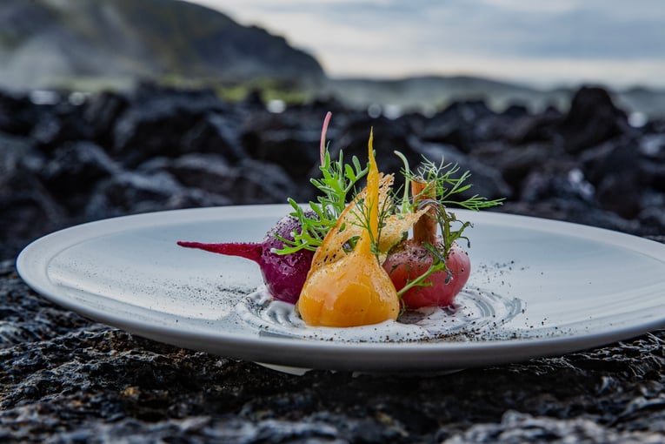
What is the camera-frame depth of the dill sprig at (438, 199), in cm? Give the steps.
Edges: (395, 151), (469, 246)
Physical span across the view ≈ 4.9 cm
Apparent span = √((469 - 395)² + (246 - 151)²) = 120 px
Focal length ≈ 1010 px
Depth = focal length × physical span / apparent span = 1010 × 4.9 / 120 = 41.2 cm
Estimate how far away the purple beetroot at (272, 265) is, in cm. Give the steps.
Edges: (181, 241), (294, 304)
Physical span across the view ≈ 5.5 cm
Apparent span = √((294 - 181)² + (304 - 241)²) = 129 px
Depth = focal length × physical span / apparent span = 1010 × 5.5 / 129 = 43.1 cm
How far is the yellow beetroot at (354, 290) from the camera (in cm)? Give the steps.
Edges: (298, 302), (399, 302)
Physical span across the view ≈ 3.7 cm
Apparent span = 399 - 298 = 101 px
Depth = focal length × physical span / apparent span = 1010 × 3.7 / 101 = 37.0 cm
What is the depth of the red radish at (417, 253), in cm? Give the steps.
Edges: (410, 183), (464, 286)
Physical span across the view ≈ 4.7 cm
Apparent span = √((464 - 410)² + (286 - 183)²) = 116 px
Depth = focal length × physical span / apparent span = 1010 × 4.7 / 116 = 40.9 cm
